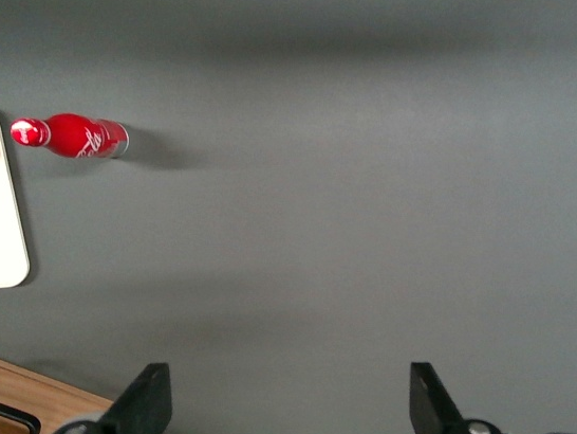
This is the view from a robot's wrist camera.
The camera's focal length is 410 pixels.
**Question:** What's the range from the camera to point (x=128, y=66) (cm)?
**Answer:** 59.4

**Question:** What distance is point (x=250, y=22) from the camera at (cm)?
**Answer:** 58.4

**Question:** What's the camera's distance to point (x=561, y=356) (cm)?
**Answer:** 63.0

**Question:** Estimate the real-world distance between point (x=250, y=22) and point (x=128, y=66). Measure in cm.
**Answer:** 18.4

